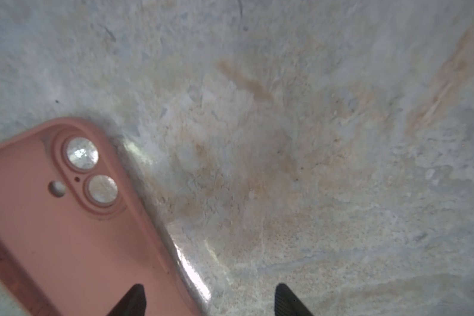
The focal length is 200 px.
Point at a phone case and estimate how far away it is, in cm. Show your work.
Pixel: (68, 251)
Edges: (13, 295), (151, 222)
Size in pixels = sqrt((151 - 13)^2 + (295 - 222)^2) = 156 px
True size ≈ 7.7 cm
Depth = focal length * true size / size in pixels = 200 * 7.7 / 156 = 9.9 cm
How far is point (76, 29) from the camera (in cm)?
7.9
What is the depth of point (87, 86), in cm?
8.5
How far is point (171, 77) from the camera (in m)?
0.088
